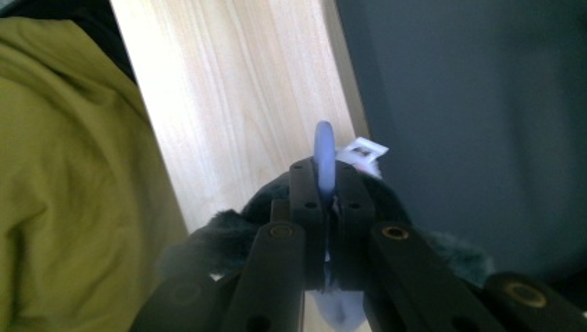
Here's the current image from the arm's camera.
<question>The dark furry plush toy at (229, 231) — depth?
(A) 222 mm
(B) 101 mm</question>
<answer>B</answer>
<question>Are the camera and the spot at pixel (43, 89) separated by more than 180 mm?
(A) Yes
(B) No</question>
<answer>A</answer>
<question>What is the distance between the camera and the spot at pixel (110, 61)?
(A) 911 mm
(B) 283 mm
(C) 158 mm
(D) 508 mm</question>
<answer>B</answer>
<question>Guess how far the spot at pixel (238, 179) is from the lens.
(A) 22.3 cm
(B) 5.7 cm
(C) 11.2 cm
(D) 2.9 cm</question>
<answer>A</answer>
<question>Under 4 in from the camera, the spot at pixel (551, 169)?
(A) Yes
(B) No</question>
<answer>B</answer>
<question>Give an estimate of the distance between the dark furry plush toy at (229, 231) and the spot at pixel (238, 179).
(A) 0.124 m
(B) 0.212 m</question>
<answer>A</answer>
